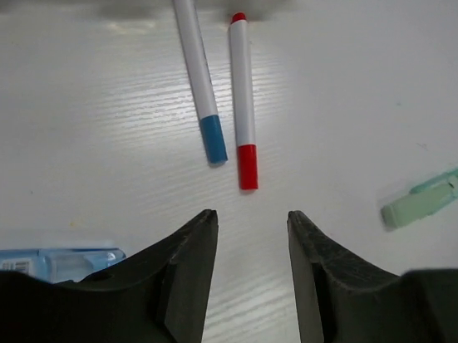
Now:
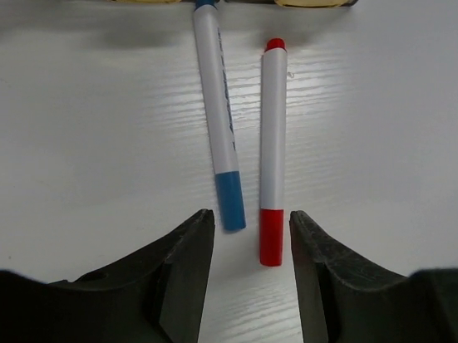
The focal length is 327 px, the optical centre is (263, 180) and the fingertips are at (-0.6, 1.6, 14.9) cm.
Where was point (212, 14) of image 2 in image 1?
out of view
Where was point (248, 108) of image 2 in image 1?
[221, 68]
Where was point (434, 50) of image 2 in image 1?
[356, 26]
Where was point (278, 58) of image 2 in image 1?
[243, 28]
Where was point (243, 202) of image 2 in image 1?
[224, 140]
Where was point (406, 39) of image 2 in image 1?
[335, 17]
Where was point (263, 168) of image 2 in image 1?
[237, 114]
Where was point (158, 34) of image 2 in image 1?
[145, 8]
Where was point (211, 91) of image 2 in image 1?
[192, 53]
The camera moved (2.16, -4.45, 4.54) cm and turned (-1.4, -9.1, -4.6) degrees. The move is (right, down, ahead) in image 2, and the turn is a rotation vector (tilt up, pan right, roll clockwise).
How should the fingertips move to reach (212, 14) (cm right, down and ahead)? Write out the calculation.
Match in image 1: out of view, so can't triangulate
Depth by eye ≈ 16.8 cm
Right of the camera = (x - centre x) * depth / focal length = (212 - 263) * 16.8 / 327 = -2.6 cm
Down from the camera = (y - centre y) * depth / focal length = (14 - 180) * 16.8 / 327 = -8.5 cm
From the fingertips = (right, down, depth) - fingertips = (-2.6, -8.5, 16.8) - (-0.6, 1.6, 14.9) = (-2.0, -10.1, 1.9) cm
Between the fingers? no
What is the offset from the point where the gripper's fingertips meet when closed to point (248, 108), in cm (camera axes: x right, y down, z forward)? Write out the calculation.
Match in image 1: (221, 68)
Lens distortion: small
Corrected for the turn = (221, 68) rotated by (1.4, 9.1, 4.6) degrees = (282, 59)
Shift in y = 59 - 108 = -49 px
Pixels from centre = 59 - 180 = -121 px
Depth = (focal length * move down - pixels from centre * move ahead) / shift = (327 * (-4.45) - (-121) * 4.54) / (-49) = (-1455.15 - (-549.34)) / (-49) = -905.81 / (-49) = 18.5 cm
Right of the camera = (x - centre x) * depth / focal length = (248 - 263) * 18.5 / 327 = -0.8 cm
Down from the camera = (y - centre y) * depth / focal length = (108 - 180) * 18.5 / 327 = -4.1 cm
From the fingertips = (right, down, depth) - fingertips = (-0.8, -4.1, 18.5) - (-0.6, 1.6, 14.9) = (-0.2, -5.7, 3.6) cm
Between the fingers? no
